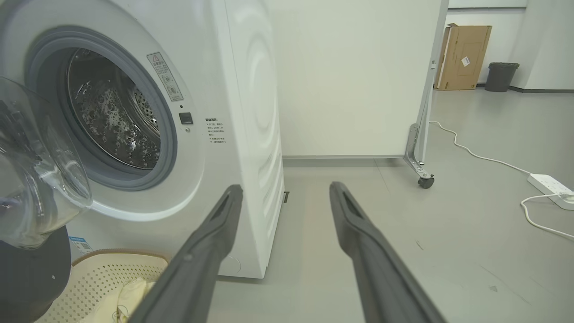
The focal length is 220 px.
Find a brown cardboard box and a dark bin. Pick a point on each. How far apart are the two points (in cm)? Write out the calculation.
Brown cardboard box: at (464, 56), depth ≈ 241.5 cm
Dark bin: at (501, 76), depth ≈ 242.5 cm
Difference in the image plane ≈ 49.3 cm
Depth difference = 242.5 - 241.5 = 1.0 cm
Total distance = √(difference in the image plane² + depth difference²) = √(49.3² + 1.0²) = 49.3 cm
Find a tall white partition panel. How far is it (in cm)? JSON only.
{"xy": [350, 76], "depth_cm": 91.8}
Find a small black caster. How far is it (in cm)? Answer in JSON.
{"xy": [425, 182], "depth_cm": 91.6}
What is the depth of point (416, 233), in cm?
72.1
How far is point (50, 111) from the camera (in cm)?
35.5
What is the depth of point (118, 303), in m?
0.461
